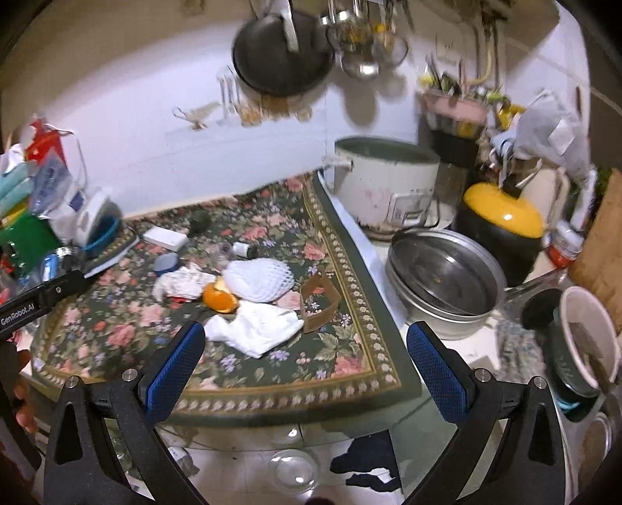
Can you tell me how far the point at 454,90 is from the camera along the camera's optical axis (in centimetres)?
36.8

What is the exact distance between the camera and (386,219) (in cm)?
45.6

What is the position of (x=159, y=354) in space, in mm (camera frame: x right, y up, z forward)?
(-61, -41, 81)

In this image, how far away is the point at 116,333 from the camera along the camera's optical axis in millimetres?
323

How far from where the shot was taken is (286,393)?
0.268 meters

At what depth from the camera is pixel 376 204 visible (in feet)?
1.462

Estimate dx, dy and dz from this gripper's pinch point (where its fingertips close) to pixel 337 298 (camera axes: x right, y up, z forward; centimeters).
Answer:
(5.4, -3.4, 26.2)

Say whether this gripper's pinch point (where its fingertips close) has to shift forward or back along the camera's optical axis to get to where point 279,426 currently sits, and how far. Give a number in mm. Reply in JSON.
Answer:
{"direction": "forward", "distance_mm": 112}

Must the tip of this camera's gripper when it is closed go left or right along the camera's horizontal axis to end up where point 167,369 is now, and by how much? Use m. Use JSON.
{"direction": "left", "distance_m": 0.055}

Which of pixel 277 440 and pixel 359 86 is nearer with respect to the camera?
pixel 277 440

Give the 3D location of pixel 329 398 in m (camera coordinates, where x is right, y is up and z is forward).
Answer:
(0.031, -0.177, 0.260)

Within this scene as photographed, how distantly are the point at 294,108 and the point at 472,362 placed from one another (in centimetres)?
65.7

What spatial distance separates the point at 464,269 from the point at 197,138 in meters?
0.686

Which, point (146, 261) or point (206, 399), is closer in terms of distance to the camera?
point (206, 399)

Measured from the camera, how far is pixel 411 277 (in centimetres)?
31.7

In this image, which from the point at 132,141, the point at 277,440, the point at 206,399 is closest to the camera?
the point at 277,440

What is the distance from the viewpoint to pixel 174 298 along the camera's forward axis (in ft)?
1.265

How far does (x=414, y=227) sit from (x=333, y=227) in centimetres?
17.6

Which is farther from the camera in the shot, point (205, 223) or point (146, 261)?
point (205, 223)

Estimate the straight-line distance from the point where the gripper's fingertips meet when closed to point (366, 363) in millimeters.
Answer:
218

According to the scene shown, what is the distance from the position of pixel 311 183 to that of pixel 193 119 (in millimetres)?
359

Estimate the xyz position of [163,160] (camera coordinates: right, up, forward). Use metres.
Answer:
(-0.389, 0.267, 0.537)

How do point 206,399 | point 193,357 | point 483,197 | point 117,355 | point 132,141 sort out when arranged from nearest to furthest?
point 193,357
point 206,399
point 117,355
point 483,197
point 132,141

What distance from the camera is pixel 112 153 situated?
0.476 metres

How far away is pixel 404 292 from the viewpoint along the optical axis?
0.321 m

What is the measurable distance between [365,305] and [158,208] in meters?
0.636

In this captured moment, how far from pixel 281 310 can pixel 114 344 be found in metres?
0.318
